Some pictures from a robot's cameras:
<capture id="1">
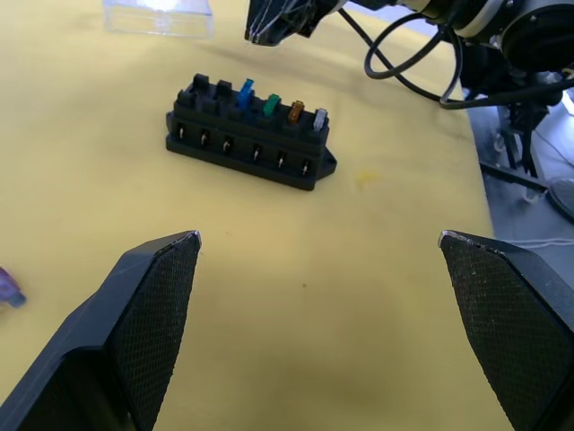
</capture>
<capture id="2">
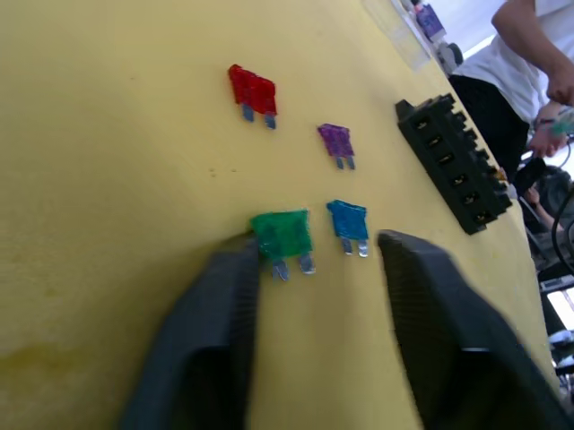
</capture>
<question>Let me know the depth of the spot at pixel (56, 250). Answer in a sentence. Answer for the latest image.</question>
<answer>The spot at pixel (56, 250) appears at a camera distance of 5.9cm.</answer>
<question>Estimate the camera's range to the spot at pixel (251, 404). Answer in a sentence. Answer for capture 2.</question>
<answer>Measured from the camera, the spot at pixel (251, 404) is 7.0cm away.</answer>
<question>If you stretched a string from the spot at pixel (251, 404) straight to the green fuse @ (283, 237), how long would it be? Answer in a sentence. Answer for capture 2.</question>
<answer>The spot at pixel (251, 404) and the green fuse @ (283, 237) sit about 4.3cm from each other.</answer>
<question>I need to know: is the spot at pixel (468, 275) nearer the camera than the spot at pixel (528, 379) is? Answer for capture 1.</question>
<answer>no</answer>
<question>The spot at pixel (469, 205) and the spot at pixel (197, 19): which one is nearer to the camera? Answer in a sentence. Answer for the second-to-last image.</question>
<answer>Looking at the spot at pixel (469, 205) and the spot at pixel (197, 19), what sits nearer the lens is the spot at pixel (469, 205).</answer>
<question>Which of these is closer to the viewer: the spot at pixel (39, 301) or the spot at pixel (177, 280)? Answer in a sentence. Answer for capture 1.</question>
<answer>In the depth comparison of the spot at pixel (39, 301) and the spot at pixel (177, 280), the closer one is the spot at pixel (177, 280).</answer>
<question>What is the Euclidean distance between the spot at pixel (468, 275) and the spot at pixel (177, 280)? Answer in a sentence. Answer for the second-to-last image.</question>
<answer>Taking depth into account, the spot at pixel (468, 275) and the spot at pixel (177, 280) are 7.2cm apart.</answer>
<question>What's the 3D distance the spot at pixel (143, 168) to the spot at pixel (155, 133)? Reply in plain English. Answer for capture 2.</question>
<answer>Straight-line distance, the spot at pixel (143, 168) to the spot at pixel (155, 133): 1.2cm.</answer>
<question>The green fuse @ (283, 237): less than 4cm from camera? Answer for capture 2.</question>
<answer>no</answer>
